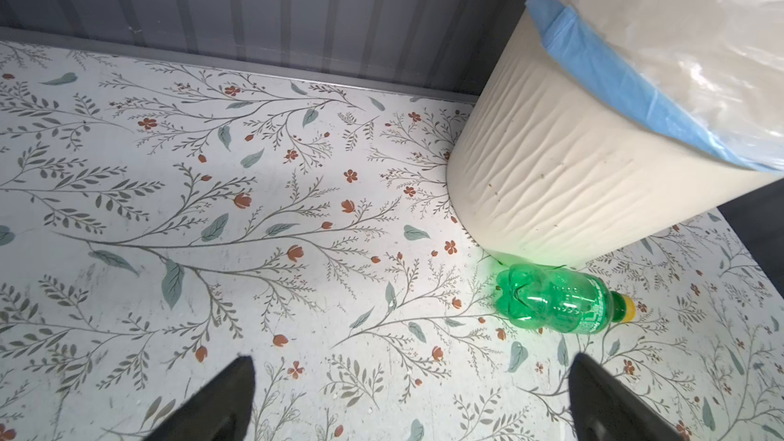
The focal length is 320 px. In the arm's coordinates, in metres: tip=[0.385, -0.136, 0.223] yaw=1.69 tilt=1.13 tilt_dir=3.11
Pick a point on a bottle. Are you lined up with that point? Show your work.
Bottle: pixel (558, 299)
Spot straight below the gripper: (329, 421)
Offset right in the picture ~ 0.203 m
Offset up in the picture ~ 0.090 m
Picture right, in the arm's axes = (cos(yaw), sin(yaw)) = (cos(1.69), sin(1.69)) = (-0.119, 0.993)
Picture up, in the arm's axes = (-sin(yaw), cos(yaw)) = (-0.993, -0.119)
Move = offset right * picture right + offset up * picture up = 0.203 * (-0.119, 0.993) + 0.090 * (-0.993, -0.119) = (-0.114, 0.191) m
Goal = tip + move = (0.385, -0.136) + (-0.114, 0.191) = (0.271, 0.055) m
Length of the move = sqrt((-0.114)**2 + 0.191**2) = 0.222 m
Lined up (within 0.02 m)? 0.222 >= 0.02, so no
